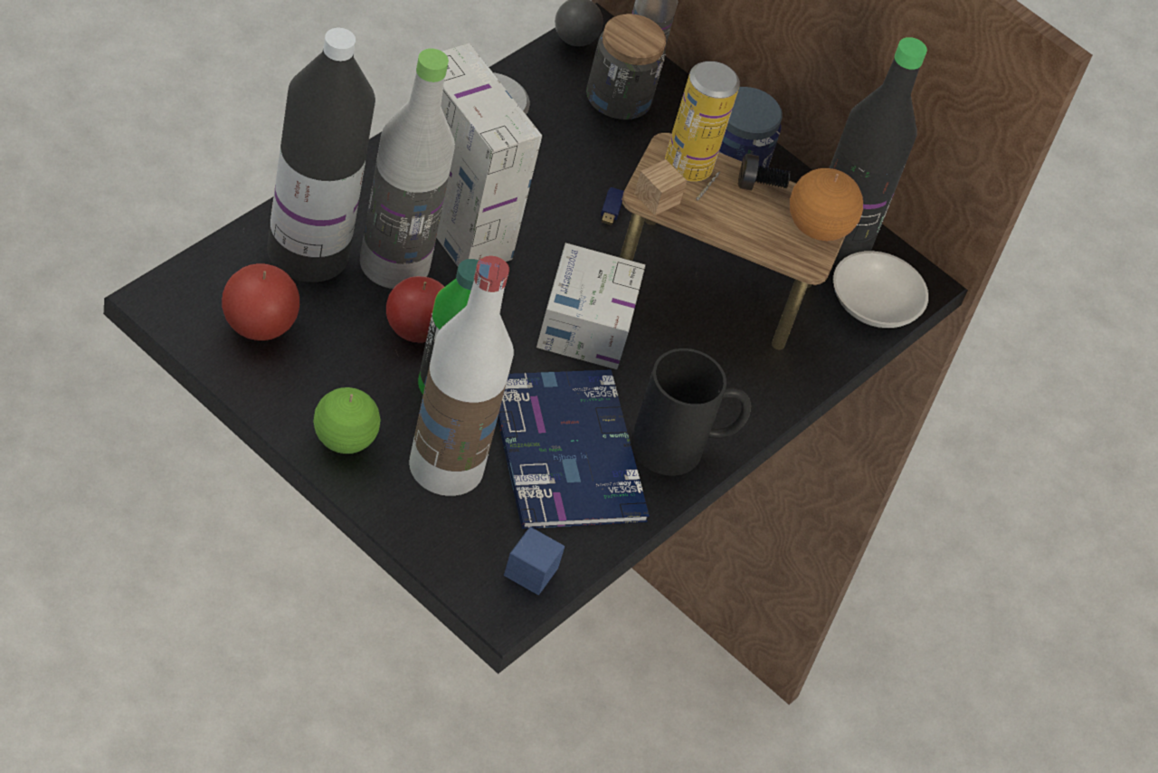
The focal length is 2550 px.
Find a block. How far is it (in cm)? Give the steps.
Location: (534, 560)
Edge pixels: (520, 584), (547, 536)
Size in the image = sqrt((547 - 520)^2 + (584 - 536)^2) = 55 px
Actual size ≈ 5.3 cm
Distance = focal length * actual size / size in the image = 2550 * 5.3 / 55 = 245.7 cm
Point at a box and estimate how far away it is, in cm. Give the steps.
Location: (591, 306)
Edge pixels: (577, 357), (605, 254)
Size in the image = sqrt((605 - 577)^2 + (357 - 254)^2) = 107 px
Actual size ≈ 11.5 cm
Distance = focal length * actual size / size in the image = 2550 * 11.5 / 107 = 274.1 cm
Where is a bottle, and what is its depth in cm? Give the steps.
Location: (321, 163)
Edge pixels: (281, 147), (364, 161)
Size in the image = sqrt((364 - 281)^2 + (161 - 147)^2) = 84 px
Actual size ≈ 8.6 cm
Distance = focal length * actual size / size in the image = 2550 * 8.6 / 84 = 261.1 cm
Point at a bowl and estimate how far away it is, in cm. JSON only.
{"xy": [880, 289], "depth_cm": 283.9}
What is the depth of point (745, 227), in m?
2.692
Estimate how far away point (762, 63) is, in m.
2.924
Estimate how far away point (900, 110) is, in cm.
269.6
